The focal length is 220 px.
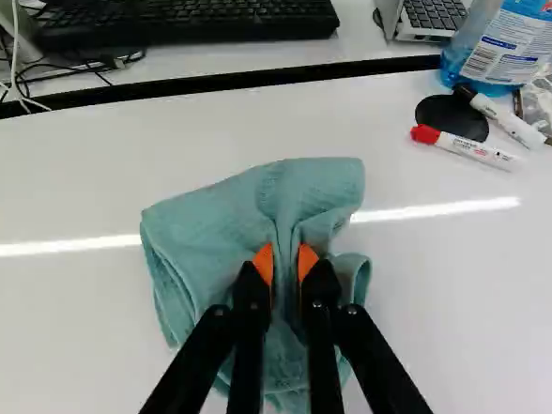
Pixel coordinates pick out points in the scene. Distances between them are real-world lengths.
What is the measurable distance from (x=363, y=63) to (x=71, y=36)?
1.362 feet

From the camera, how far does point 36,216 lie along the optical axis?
0.240 metres

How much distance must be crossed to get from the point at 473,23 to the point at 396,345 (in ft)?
1.157

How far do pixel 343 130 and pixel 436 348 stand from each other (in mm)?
241

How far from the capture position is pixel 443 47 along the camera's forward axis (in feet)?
1.072

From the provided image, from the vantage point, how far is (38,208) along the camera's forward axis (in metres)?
0.243

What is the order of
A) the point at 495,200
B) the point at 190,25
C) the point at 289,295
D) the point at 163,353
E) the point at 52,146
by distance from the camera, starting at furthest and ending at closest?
the point at 190,25, the point at 52,146, the point at 495,200, the point at 163,353, the point at 289,295

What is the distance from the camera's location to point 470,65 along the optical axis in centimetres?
26.4

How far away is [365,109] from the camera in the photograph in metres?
0.291

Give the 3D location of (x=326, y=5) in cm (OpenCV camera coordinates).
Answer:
(7.7, -30.9, 34.7)

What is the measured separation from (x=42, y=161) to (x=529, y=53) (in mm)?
574

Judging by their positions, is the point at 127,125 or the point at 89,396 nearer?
the point at 89,396

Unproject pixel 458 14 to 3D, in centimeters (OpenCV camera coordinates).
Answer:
(28.3, -29.9, 33.6)

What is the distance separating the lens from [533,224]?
21.6 centimetres

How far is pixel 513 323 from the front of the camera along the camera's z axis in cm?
17.9

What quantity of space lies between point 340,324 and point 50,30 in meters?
0.511

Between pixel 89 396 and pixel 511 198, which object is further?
pixel 511 198

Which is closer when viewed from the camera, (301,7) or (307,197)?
(307,197)

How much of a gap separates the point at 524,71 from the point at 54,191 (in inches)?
22.10

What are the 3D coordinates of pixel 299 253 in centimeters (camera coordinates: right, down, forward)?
(1.5, 3.1, 14.5)

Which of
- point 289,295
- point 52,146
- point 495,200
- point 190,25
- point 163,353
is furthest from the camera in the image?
point 190,25

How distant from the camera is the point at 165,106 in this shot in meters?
0.302

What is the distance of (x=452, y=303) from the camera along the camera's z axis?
0.189 meters
